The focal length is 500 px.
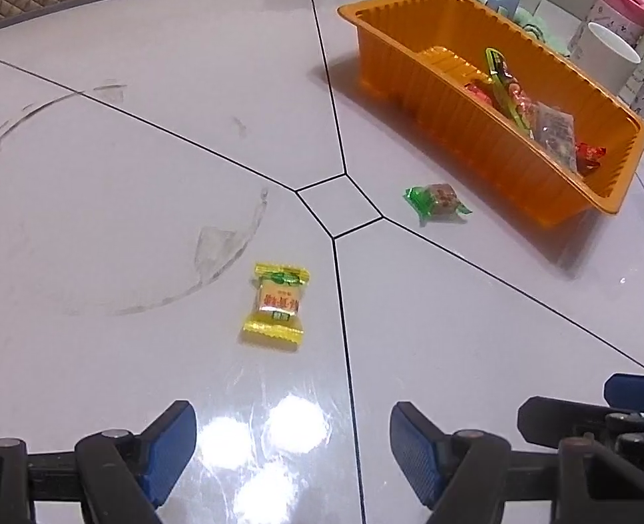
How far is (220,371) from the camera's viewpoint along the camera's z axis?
0.835ft

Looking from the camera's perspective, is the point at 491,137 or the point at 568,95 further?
the point at 568,95

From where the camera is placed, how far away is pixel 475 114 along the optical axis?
1.176ft

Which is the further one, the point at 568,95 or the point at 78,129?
the point at 568,95

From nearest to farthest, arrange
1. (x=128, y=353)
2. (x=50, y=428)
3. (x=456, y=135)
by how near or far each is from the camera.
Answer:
(x=50, y=428) < (x=128, y=353) < (x=456, y=135)

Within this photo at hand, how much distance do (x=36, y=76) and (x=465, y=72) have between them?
426 mm

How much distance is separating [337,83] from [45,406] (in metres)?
0.35

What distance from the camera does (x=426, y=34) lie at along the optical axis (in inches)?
19.32

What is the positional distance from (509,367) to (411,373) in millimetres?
71

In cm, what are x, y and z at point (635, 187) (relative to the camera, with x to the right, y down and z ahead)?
(34.9, -8.7, 47.2)

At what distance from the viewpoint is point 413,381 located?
0.28 m

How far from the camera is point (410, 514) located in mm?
232

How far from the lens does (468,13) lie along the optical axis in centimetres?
49.0

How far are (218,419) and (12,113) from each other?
293 millimetres

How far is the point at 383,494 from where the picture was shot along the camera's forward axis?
236mm

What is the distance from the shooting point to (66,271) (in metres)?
0.27

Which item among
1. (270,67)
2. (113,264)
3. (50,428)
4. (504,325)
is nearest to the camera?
(50,428)

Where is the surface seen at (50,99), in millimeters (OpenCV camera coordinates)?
(-217, -135, 345)

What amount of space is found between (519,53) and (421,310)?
1.125 ft

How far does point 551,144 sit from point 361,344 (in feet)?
0.90

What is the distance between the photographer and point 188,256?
0.29 meters

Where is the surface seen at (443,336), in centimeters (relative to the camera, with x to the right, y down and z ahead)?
(7.6, 4.5, 30.0)

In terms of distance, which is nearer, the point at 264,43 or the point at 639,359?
the point at 639,359
